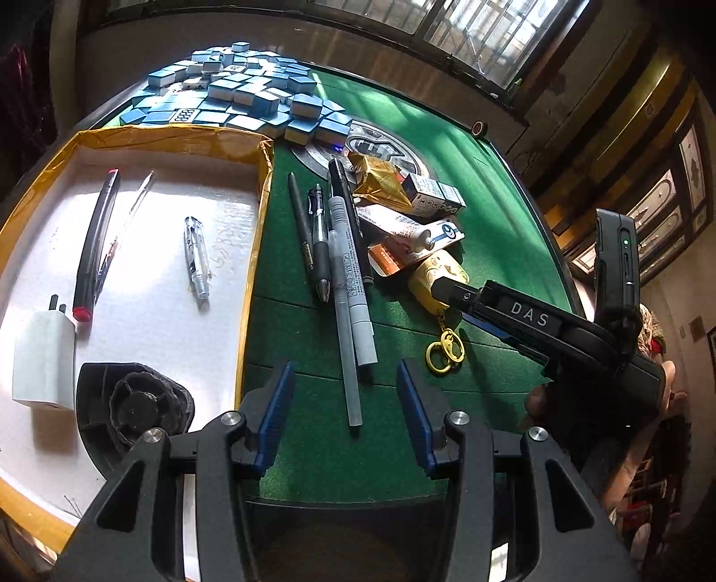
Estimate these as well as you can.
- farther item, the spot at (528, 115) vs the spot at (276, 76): the spot at (528, 115)
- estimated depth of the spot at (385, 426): 17.3 cm
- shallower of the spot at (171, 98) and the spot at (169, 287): the spot at (169, 287)
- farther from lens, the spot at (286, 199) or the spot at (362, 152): the spot at (362, 152)
